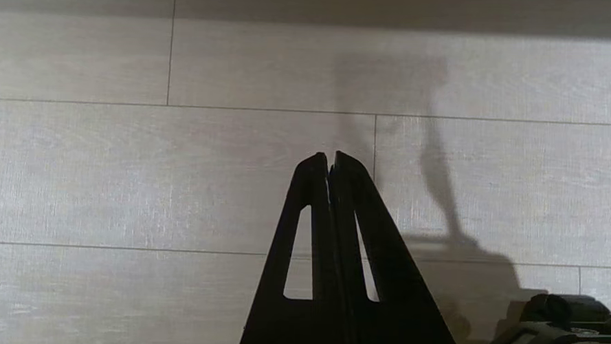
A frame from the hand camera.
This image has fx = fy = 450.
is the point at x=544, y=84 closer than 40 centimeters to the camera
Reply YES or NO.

NO.

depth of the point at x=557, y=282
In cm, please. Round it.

61

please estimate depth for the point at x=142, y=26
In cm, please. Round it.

63

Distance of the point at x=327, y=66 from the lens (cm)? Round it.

63

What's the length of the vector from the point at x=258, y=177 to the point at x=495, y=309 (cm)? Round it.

37

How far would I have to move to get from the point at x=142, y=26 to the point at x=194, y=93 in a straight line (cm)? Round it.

12

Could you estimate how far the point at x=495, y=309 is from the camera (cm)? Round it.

60

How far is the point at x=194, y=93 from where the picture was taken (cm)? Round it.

62

